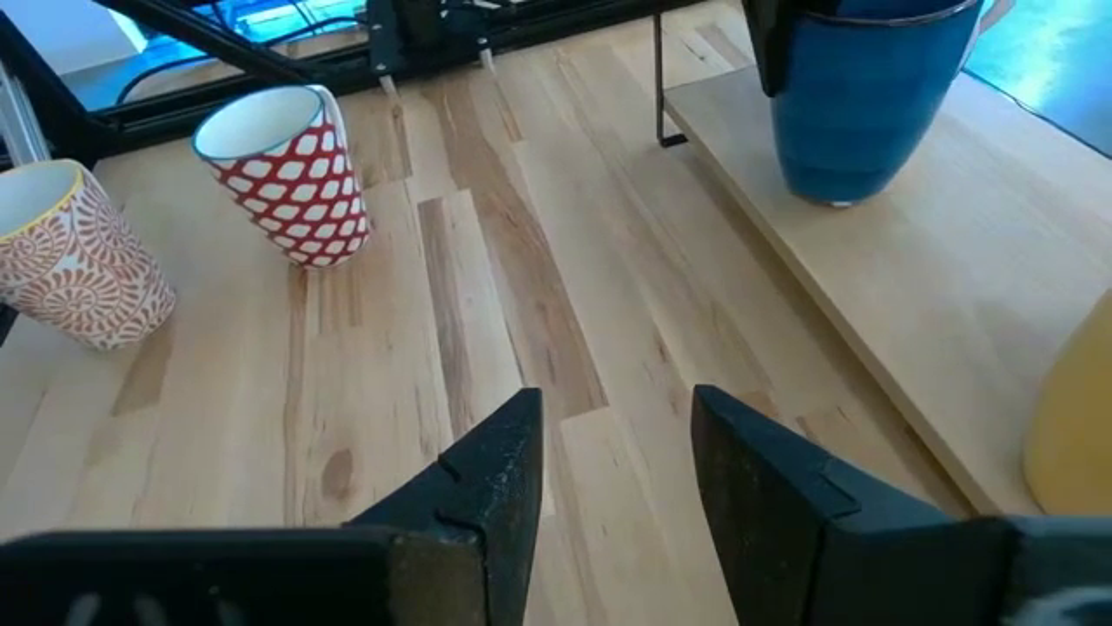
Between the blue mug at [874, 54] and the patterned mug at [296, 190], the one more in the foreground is the blue mug.
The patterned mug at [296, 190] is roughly 3.2 in across.
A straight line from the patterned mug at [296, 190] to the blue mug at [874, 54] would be 13.0 in long.
